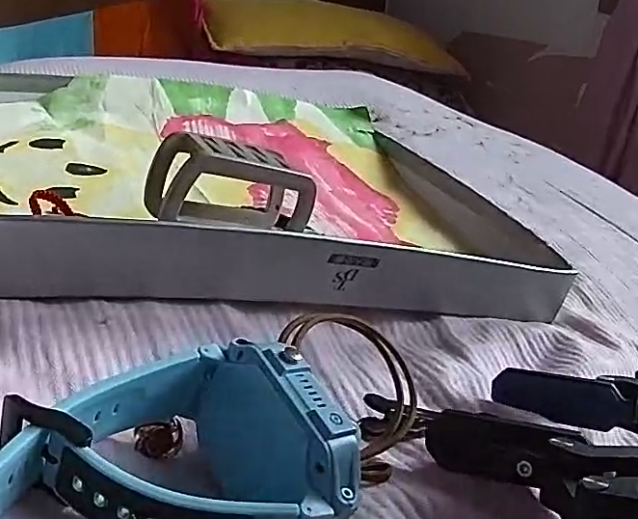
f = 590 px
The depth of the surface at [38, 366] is 16 centimetres.
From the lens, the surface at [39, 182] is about 27 centimetres away.
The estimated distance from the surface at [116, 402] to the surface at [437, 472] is 10 centimetres.
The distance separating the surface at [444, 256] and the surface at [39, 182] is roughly 19 centimetres.
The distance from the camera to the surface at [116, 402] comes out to 13 centimetres.
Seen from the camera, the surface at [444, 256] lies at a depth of 25 centimetres.
